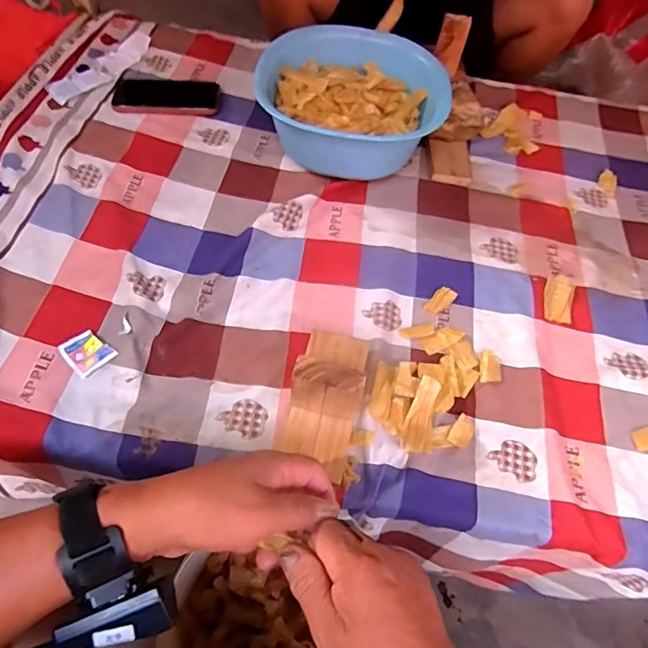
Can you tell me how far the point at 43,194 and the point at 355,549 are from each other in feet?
1.995

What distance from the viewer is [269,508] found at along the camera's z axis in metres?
0.316

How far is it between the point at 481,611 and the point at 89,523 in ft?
2.253

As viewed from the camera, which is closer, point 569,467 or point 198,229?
point 569,467

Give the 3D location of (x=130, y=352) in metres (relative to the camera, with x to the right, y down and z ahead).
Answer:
(-0.214, 0.032, 0.520)

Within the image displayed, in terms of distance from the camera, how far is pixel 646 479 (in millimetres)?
494

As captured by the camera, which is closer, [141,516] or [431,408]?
[141,516]

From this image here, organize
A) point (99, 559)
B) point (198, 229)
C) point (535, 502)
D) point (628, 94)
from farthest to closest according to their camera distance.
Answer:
point (628, 94), point (198, 229), point (535, 502), point (99, 559)

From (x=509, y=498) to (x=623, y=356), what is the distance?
23.7cm

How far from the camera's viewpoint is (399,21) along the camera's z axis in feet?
2.735

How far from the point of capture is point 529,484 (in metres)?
0.486

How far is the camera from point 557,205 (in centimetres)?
68.3

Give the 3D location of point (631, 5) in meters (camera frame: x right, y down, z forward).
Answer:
(0.734, -0.761, 1.123)

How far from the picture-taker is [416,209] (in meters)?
0.673

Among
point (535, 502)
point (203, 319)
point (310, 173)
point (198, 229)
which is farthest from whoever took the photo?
point (310, 173)

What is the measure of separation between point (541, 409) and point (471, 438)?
0.090 meters

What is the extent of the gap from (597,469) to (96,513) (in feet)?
1.571

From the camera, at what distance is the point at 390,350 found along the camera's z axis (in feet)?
1.789

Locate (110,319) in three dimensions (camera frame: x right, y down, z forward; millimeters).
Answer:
(-247, -5, 544)

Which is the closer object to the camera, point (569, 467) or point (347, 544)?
point (347, 544)

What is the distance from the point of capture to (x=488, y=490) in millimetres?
481

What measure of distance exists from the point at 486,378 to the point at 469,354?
0.034 meters

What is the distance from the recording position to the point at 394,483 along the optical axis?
1.560ft
